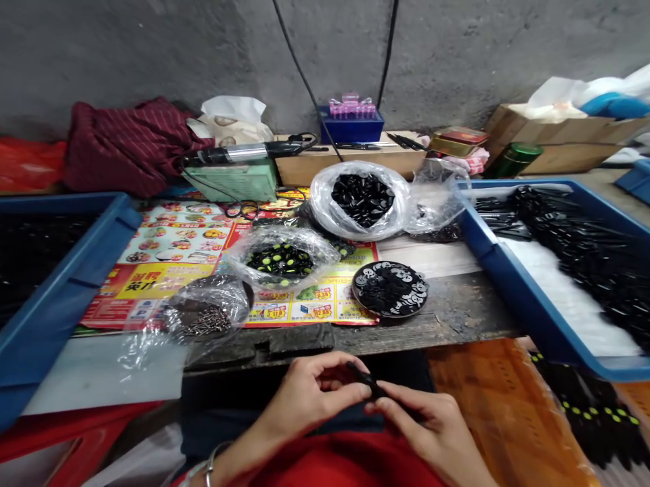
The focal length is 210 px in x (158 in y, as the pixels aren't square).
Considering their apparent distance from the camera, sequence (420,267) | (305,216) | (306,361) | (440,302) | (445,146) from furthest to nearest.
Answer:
(445,146), (305,216), (420,267), (440,302), (306,361)

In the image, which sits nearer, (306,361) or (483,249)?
(306,361)

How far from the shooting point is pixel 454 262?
38.0 centimetres

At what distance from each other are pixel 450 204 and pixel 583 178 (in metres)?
0.51

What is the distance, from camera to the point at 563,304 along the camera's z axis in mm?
309

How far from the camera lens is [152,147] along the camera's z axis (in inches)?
14.95

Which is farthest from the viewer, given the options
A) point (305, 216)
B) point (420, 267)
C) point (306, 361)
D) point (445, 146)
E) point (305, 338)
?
point (445, 146)

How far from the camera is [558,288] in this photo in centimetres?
32.6

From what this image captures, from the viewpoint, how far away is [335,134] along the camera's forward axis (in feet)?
1.45

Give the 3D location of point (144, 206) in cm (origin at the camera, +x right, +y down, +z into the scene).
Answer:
(-38.1, -10.4, 48.6)

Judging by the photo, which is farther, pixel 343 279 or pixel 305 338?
pixel 343 279

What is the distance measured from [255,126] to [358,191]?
0.977 feet

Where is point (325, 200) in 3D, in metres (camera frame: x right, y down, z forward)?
(0.003, -0.097, 0.364)

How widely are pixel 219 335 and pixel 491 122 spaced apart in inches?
32.04

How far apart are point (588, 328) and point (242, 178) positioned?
66.4 centimetres

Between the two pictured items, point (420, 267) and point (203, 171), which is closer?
point (420, 267)

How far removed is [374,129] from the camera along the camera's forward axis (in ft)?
1.46

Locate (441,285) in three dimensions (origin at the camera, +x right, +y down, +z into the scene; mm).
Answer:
(200, 95, 348)

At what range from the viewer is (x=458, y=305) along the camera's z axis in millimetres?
323

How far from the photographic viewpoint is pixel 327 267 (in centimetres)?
34.7

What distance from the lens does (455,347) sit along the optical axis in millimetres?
582

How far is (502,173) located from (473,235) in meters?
0.30

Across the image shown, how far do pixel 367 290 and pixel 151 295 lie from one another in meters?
0.34
